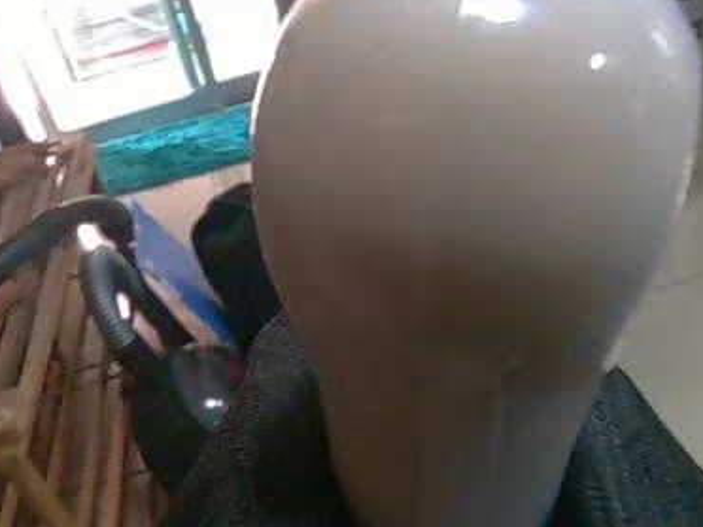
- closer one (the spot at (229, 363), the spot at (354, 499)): spot at (354, 499)
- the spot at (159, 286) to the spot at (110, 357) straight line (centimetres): 9.9
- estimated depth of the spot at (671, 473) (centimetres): 6.2
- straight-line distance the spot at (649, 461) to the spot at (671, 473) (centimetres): 0.2
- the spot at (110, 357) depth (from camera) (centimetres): 88.2
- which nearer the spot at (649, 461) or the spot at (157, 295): spot at (649, 461)
